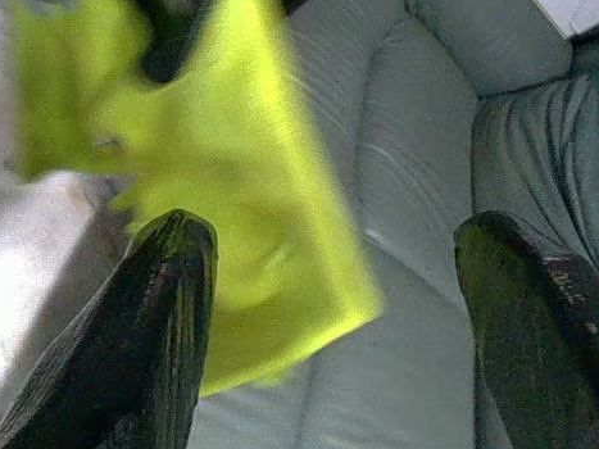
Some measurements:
What's the as-the-crow-flies distance from the point at (x=375, y=194) to the point at (x=498, y=63)? (in millimetres) Just the number. -> 471
Depth estimate for the point at (x=498, y=63), please. (in millimetres) Just the number. -> 1008
What's the length of the vector from the point at (x=332, y=423) to the point at (x=376, y=18)? (in millimetres) Just the number. -> 656
At what distance from the camera does the point at (x=5, y=294) appear? (in millimetres) Just the number. -> 773
